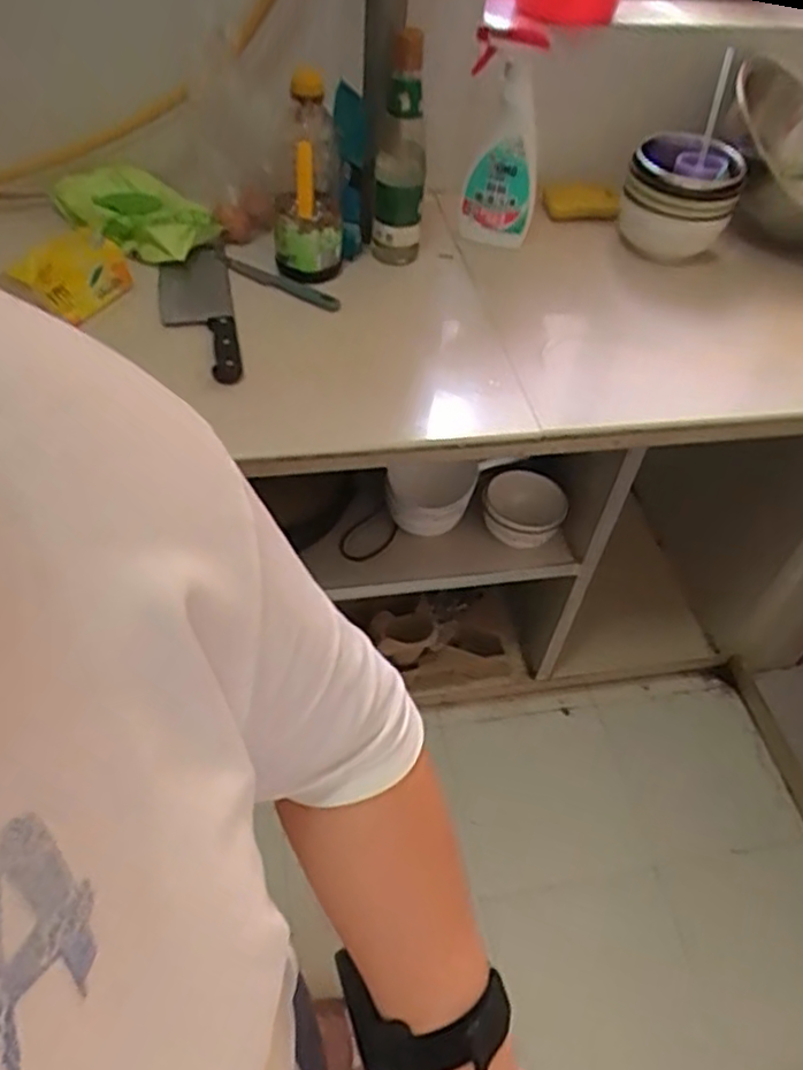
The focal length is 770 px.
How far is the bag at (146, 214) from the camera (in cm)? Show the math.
Opposite edges: (70, 174), (197, 248)
True size: about 18.8 cm
Size in pixels = sqrt((197 - 70)^2 + (248 - 174)^2) = 147 px
Distance from the camera = focal length * true size / size in pixels = 770 * 18.8 / 147 = 98.5 cm
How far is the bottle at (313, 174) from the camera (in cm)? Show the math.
Opposite edges: (308, 66), (308, 283)
True size: about 25.4 cm
Size in pixels = 283 - 66 = 217 px
Distance from the camera = focal length * true size / size in pixels = 770 * 25.4 / 217 = 90.1 cm
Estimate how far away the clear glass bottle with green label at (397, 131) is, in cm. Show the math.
Opposite edges: (407, 27), (395, 266)
True size: about 28.5 cm
Size in pixels = sqrt((407 - 395)^2 + (266 - 27)^2) = 239 px
Distance from the camera = focal length * true size / size in pixels = 770 * 28.5 / 239 = 91.8 cm
